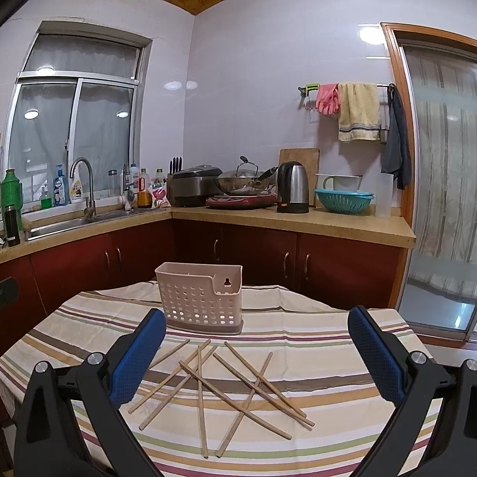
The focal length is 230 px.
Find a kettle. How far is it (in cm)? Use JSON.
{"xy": [292, 178], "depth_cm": 92.2}
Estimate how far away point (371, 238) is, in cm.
65.2
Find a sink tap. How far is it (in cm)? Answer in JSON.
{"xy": [90, 211], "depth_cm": 108.1}
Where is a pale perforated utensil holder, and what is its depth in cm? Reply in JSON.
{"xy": [200, 297], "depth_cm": 44.8}
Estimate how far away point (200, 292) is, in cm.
44.4
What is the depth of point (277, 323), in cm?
51.3
